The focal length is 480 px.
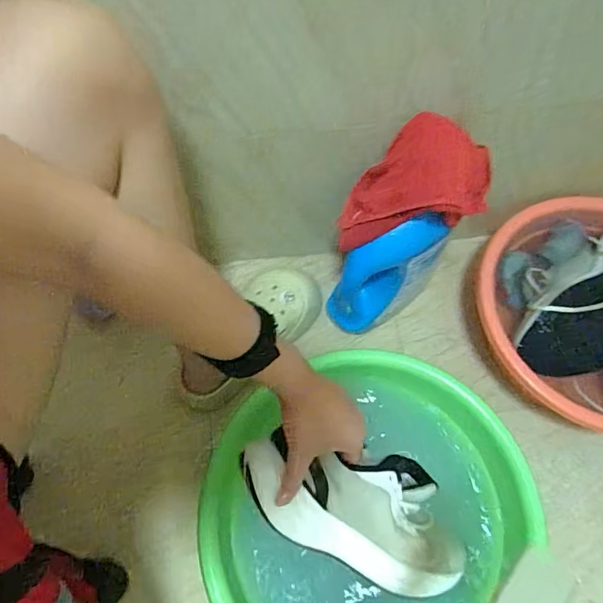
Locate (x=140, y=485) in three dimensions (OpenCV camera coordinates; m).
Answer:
(-0.219, 0.250, 0.650)

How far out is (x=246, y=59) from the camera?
0.46 meters

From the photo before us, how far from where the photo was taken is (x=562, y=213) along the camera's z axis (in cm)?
69.4

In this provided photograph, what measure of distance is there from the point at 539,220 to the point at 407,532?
476mm

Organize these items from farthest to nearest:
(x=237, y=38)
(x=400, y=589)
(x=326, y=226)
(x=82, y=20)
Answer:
1. (x=326, y=226)
2. (x=400, y=589)
3. (x=237, y=38)
4. (x=82, y=20)

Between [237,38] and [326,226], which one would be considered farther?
[326,226]

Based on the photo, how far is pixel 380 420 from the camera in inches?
23.46

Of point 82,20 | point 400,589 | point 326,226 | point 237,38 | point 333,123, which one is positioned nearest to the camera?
point 82,20

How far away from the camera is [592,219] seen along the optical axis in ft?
2.24

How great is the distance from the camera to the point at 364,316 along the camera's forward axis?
0.68 m

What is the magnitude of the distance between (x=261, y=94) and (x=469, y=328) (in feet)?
1.49

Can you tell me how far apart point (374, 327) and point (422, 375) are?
0.17m

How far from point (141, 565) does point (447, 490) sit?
39.2cm

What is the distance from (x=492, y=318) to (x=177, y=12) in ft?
1.69

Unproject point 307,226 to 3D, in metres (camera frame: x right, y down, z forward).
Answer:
(0.009, -0.112, 0.714)

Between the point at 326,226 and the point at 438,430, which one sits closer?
the point at 438,430

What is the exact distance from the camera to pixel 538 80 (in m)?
0.53

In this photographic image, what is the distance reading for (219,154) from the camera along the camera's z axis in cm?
56.3

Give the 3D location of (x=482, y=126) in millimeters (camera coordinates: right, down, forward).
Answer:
(221, -214, 584)

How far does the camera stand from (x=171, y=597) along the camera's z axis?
1.934 ft

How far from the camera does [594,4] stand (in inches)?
17.53

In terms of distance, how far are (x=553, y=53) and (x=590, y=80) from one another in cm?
7.6
